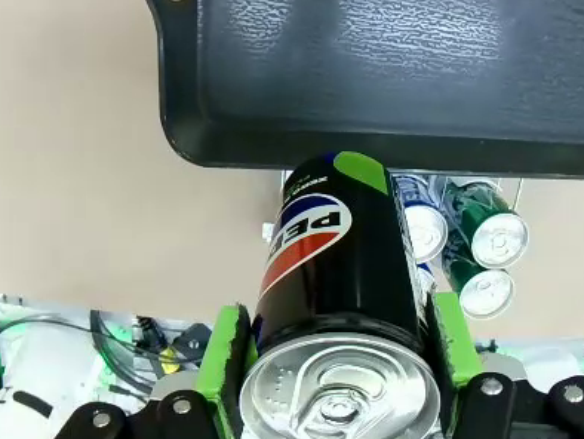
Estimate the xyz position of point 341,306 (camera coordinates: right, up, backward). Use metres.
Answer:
(0.012, -0.021, -0.126)

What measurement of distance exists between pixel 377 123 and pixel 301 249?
0.705 ft

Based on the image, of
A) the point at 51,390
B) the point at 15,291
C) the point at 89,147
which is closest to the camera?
the point at 89,147

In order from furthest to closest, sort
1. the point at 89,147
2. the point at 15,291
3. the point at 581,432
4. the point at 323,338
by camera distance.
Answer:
the point at 15,291 > the point at 89,147 > the point at 323,338 > the point at 581,432

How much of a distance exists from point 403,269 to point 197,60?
23.7 cm

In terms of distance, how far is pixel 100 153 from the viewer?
0.540m

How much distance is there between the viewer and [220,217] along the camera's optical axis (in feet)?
1.875

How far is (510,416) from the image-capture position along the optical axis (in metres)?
0.092

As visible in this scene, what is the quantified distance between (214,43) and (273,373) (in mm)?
255

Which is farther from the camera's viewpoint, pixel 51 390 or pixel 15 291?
pixel 51 390

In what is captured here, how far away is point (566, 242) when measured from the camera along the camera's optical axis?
0.592m

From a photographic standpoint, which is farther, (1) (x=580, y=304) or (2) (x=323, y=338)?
(1) (x=580, y=304)

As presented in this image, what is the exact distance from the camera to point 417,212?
0.420m

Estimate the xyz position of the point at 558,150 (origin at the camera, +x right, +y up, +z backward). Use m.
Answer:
(0.186, 0.046, -0.342)

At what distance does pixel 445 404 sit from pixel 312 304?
4.0cm

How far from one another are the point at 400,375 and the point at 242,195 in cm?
45.2

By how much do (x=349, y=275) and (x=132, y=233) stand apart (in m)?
0.483

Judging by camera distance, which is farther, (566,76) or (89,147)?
(89,147)

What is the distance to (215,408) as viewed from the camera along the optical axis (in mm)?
111

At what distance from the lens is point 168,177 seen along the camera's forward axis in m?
0.552

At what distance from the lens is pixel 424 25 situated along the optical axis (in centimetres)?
32.0

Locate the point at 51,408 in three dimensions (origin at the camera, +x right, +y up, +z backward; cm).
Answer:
(-32.2, -25.8, -64.5)

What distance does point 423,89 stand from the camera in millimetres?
337
